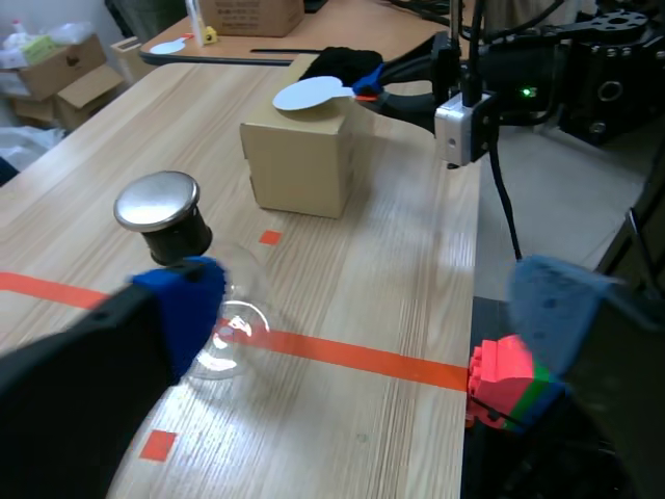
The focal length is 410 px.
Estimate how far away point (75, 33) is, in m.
1.921
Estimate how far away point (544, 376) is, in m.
0.255
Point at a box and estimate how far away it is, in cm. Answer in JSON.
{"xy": [306, 155], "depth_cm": 38.9}
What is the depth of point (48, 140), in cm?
178.1
